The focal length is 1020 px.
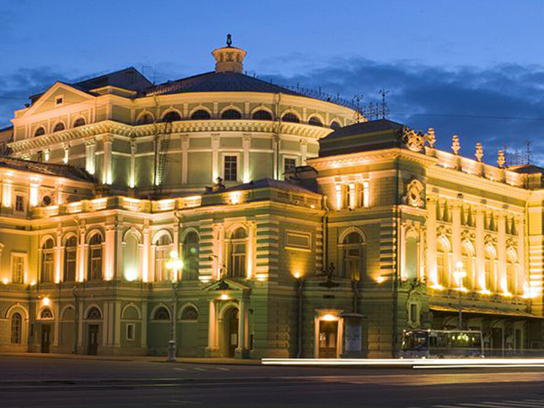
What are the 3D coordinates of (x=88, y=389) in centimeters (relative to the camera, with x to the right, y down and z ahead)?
(-658, 666, 3678)

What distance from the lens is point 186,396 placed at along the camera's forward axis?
109 feet

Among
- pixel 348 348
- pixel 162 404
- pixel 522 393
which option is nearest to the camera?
pixel 162 404

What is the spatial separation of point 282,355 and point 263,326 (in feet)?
9.16

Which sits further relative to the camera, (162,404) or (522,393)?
(522,393)

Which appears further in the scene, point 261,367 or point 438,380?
point 261,367

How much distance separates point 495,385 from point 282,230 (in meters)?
38.5

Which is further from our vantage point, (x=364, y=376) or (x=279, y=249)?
(x=279, y=249)

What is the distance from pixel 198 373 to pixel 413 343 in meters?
28.4

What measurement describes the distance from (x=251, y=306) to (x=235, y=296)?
1.47m

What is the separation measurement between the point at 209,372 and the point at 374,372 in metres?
9.47

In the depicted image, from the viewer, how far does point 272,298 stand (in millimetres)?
78253

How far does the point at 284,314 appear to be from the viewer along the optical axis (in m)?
79.6

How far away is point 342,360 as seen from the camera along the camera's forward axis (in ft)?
213

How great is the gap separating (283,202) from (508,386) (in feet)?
129

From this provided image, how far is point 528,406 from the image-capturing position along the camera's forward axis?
102 ft

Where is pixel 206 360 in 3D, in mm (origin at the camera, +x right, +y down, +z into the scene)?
(-4599, 11088, 72230)

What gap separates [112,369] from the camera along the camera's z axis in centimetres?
5426

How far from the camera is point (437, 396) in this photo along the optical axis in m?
34.7

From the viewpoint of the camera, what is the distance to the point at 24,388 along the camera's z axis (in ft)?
120

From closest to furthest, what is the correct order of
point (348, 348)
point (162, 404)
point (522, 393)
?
point (162, 404) → point (522, 393) → point (348, 348)

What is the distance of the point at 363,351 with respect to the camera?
78.8 metres

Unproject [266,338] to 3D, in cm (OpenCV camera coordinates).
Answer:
(-42, 1024, 7794)
